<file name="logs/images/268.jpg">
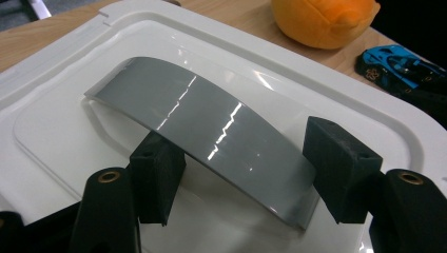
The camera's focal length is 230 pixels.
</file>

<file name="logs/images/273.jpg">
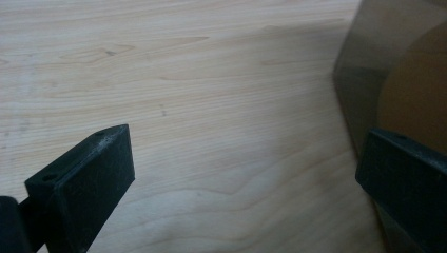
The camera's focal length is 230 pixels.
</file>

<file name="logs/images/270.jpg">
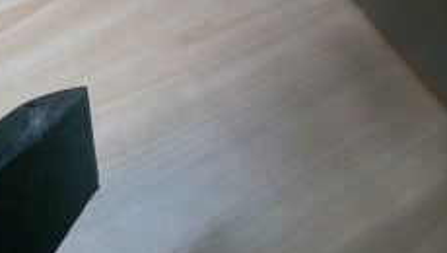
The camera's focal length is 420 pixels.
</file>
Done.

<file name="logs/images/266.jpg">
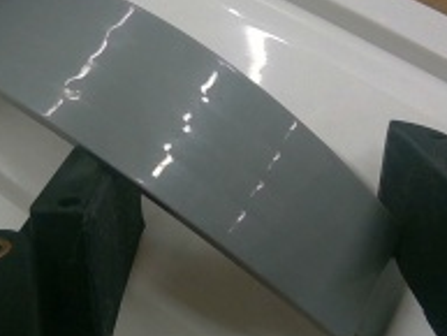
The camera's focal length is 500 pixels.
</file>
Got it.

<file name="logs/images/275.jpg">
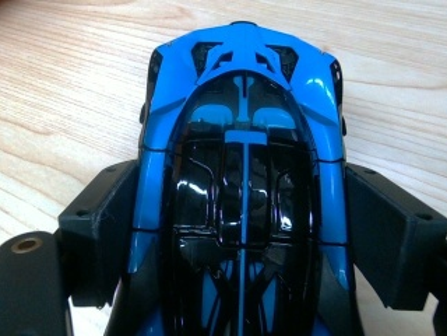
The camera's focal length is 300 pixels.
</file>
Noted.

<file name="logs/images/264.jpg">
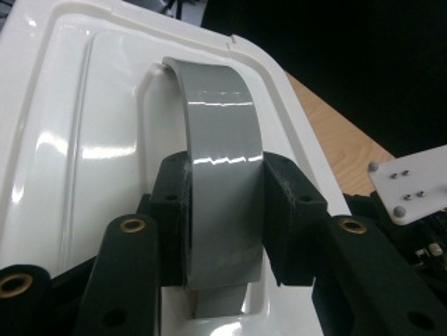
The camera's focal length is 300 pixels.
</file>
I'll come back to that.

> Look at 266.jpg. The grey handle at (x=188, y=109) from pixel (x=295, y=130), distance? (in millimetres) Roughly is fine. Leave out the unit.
19
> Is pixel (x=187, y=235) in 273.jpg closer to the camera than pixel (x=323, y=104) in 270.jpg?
yes
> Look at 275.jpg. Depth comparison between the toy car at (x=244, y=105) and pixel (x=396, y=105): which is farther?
pixel (x=396, y=105)
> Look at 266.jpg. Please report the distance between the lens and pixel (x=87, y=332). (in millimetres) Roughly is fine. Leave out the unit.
74
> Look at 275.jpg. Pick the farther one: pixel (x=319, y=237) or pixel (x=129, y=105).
pixel (x=129, y=105)
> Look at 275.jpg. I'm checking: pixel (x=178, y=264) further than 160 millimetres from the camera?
no
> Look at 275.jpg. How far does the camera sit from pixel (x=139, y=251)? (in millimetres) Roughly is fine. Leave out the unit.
71
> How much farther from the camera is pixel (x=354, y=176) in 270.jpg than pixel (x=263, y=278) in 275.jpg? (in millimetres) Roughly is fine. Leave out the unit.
62
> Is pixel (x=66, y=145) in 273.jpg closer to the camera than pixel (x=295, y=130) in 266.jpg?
no
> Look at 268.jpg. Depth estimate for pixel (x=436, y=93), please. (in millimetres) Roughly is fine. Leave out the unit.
238
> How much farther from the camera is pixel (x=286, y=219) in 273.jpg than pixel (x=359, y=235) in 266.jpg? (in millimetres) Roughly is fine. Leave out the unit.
35
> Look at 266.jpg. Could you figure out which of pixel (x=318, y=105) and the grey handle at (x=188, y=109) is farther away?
pixel (x=318, y=105)
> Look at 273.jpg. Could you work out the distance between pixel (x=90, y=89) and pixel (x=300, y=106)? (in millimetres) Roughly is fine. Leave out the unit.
165
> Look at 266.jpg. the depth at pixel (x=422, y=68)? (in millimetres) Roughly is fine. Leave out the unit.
155
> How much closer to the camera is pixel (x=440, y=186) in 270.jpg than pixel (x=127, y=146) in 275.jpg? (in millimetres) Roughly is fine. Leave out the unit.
24
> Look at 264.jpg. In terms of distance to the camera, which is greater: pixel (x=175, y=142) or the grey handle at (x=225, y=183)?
pixel (x=175, y=142)
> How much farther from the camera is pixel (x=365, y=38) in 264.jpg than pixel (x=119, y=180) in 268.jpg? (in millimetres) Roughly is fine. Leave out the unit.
1064
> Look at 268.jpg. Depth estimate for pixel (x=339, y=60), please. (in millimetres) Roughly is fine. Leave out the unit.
340
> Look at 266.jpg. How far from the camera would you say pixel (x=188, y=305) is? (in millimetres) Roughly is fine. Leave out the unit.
104
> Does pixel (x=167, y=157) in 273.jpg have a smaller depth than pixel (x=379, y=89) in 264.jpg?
yes
